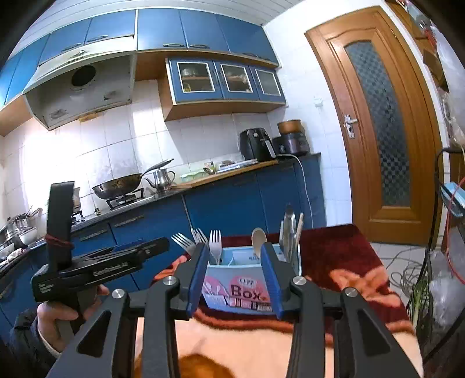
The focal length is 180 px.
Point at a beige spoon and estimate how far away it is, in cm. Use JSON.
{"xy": [259, 236], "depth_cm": 29.6}
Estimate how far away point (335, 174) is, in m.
1.365
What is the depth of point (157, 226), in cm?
76.9
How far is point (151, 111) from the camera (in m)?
1.150
